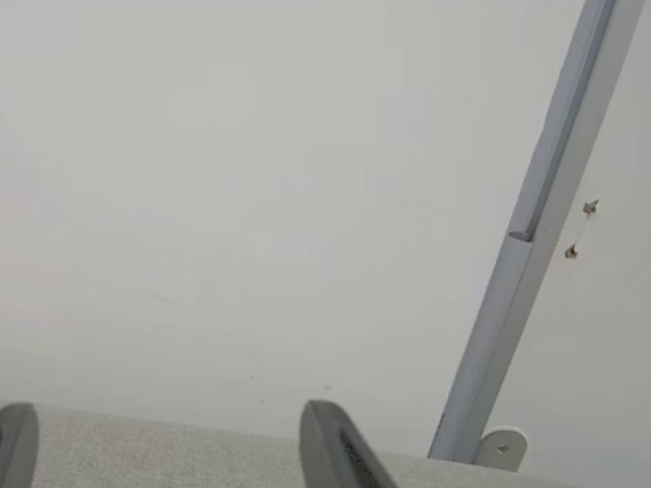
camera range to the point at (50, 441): 337 mm
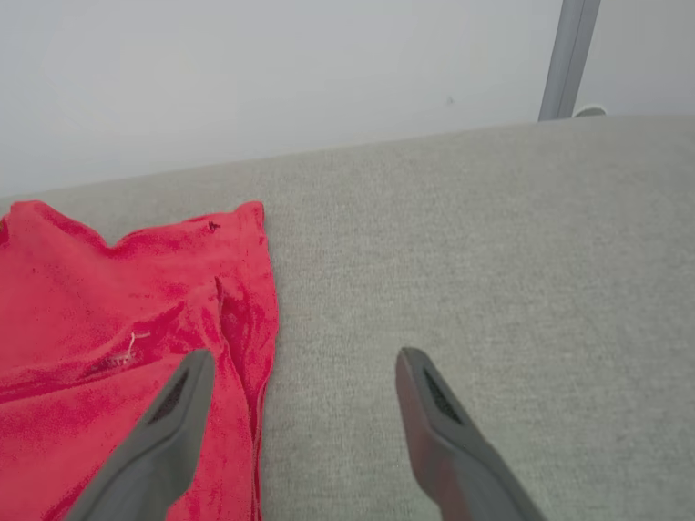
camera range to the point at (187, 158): 535 mm
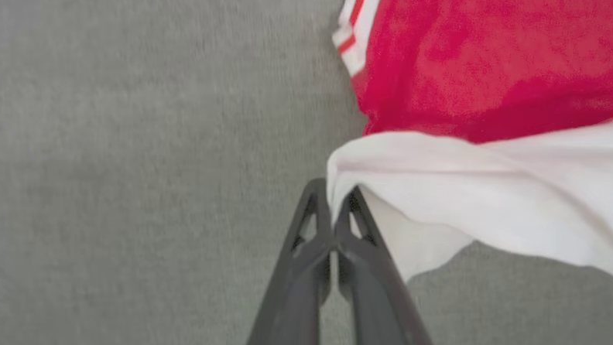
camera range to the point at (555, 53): 157 mm
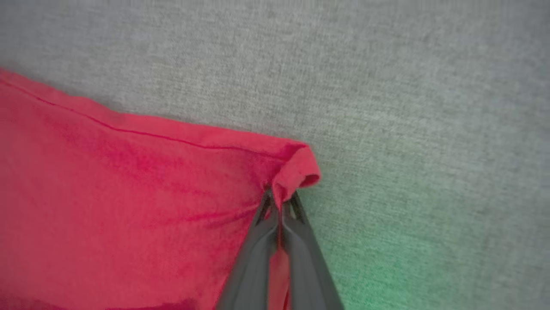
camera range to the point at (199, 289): 92 mm
